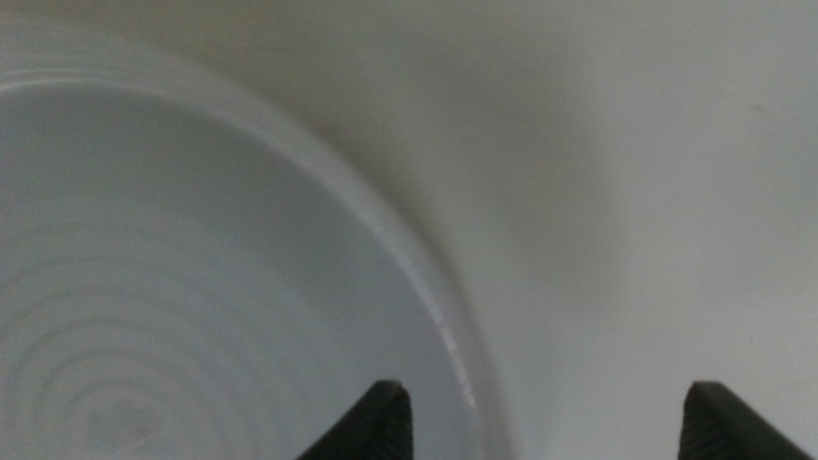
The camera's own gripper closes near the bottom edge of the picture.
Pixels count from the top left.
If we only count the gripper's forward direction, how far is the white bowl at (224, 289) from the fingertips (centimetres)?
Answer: 1.6cm
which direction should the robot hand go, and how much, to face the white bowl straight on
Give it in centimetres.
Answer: 5.6cm to the left; 2.0cm up
